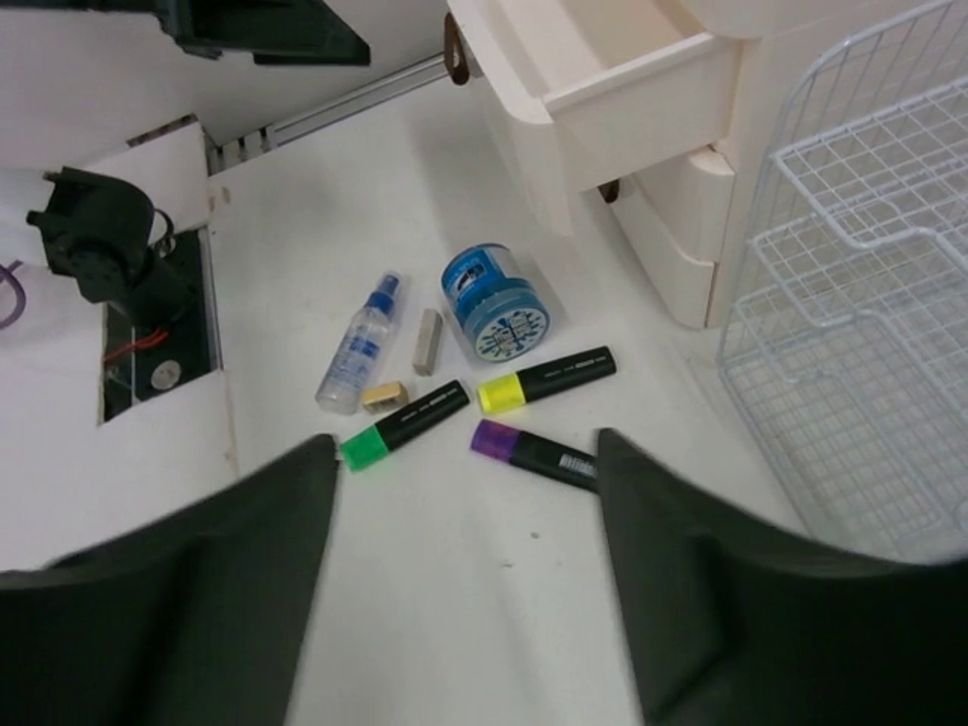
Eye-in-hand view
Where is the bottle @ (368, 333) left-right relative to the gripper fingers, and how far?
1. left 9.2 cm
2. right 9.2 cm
1.
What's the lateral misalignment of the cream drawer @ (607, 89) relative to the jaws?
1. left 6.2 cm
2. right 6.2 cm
2.
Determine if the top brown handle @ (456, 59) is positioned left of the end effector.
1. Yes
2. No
1.
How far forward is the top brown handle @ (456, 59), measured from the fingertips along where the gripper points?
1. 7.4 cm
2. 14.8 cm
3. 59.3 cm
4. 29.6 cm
4.
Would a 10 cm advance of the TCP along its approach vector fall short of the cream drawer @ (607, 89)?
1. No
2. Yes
2.
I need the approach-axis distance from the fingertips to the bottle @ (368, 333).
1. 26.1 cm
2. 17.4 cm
1.
